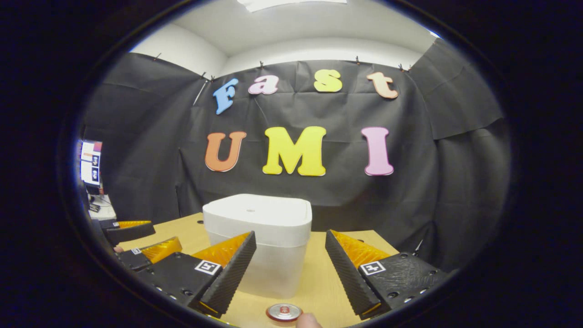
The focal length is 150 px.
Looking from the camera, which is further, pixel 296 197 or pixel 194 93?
pixel 194 93

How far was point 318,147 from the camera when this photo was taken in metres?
0.770

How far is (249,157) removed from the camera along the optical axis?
84.3 centimetres

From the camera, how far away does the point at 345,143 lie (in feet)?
2.437

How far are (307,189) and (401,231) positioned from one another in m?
0.660

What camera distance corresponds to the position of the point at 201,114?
939mm

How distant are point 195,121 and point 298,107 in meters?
0.835

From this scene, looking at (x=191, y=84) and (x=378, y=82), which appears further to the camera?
(x=191, y=84)

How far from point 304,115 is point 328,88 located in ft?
0.970

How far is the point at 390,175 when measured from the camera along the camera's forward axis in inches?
25.58

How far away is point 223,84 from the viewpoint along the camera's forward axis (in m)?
0.972

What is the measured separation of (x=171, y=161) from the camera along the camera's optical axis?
32.09 inches

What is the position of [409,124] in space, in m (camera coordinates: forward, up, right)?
(0.611, 0.293, 0.690)

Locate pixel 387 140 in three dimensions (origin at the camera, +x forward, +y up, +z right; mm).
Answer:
(659, 172, 519)

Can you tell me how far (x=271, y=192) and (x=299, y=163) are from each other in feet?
0.799

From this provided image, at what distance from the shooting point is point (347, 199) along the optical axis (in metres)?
0.706

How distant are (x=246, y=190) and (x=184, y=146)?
0.668m

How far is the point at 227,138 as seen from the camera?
88.0 cm

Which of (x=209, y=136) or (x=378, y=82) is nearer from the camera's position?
(x=378, y=82)

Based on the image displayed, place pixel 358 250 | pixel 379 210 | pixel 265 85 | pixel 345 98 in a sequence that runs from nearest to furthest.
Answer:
pixel 358 250
pixel 379 210
pixel 345 98
pixel 265 85

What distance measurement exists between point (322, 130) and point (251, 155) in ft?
1.462

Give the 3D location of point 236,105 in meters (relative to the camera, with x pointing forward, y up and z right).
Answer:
(0.911, 0.520, -0.413)

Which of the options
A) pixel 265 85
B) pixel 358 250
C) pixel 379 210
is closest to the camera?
pixel 358 250
